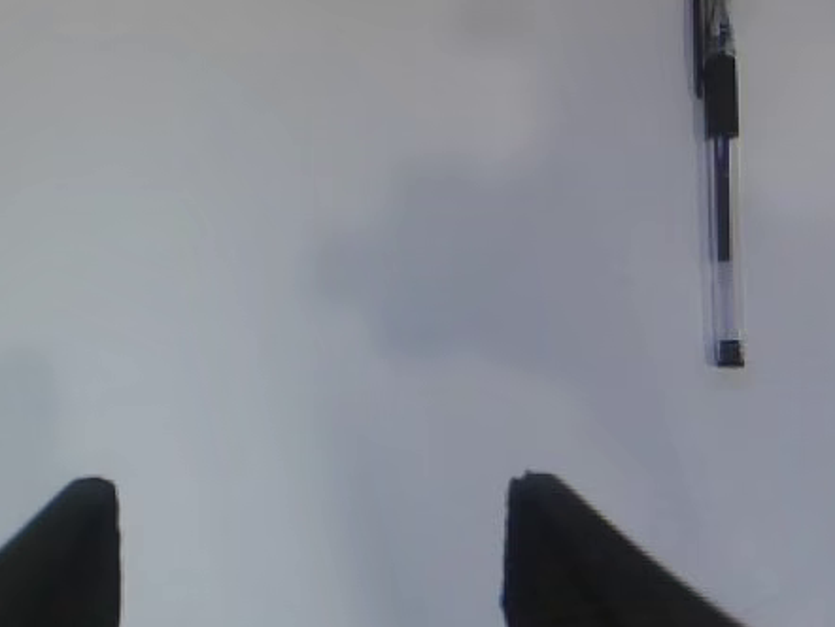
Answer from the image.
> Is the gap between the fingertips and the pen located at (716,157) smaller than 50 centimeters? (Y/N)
Y
